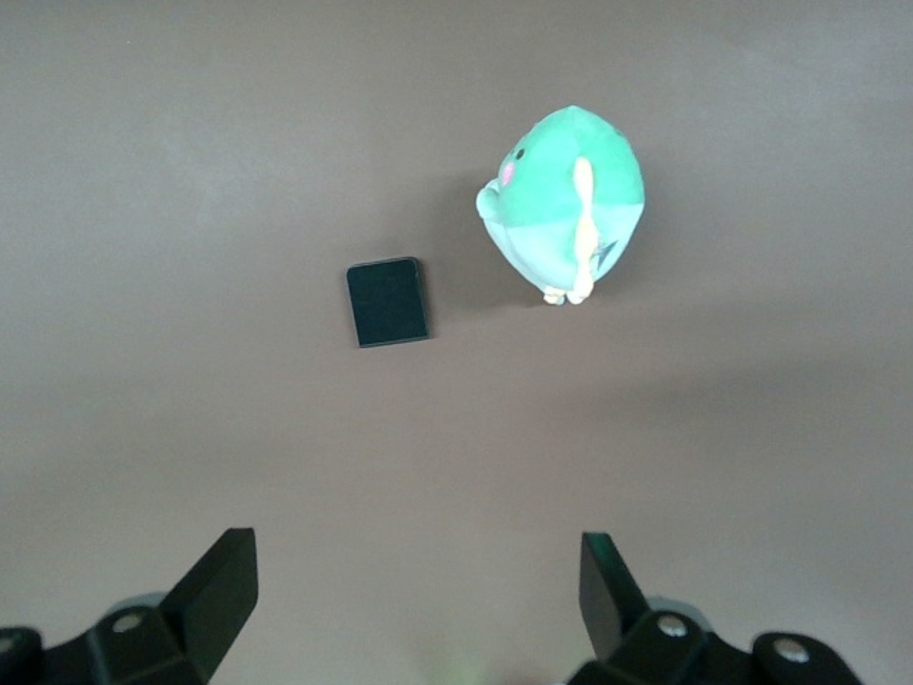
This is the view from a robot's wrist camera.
**Question:** how much do we translate the arm in the plane normal to the approach direction to target the green plush toy seen at (562, 206)
1. right by 8cm, then up by 13cm
2. left by 8cm, then up by 13cm
3. left by 8cm, then down by 13cm
4. right by 8cm, then down by 13cm
**Answer:** 1. right by 8cm, then up by 13cm

**Question:** gripper pushed 49cm where it points... still short of the green plush toy seen at (562, 206)?
1. No
2. Yes
**Answer:** 1. No

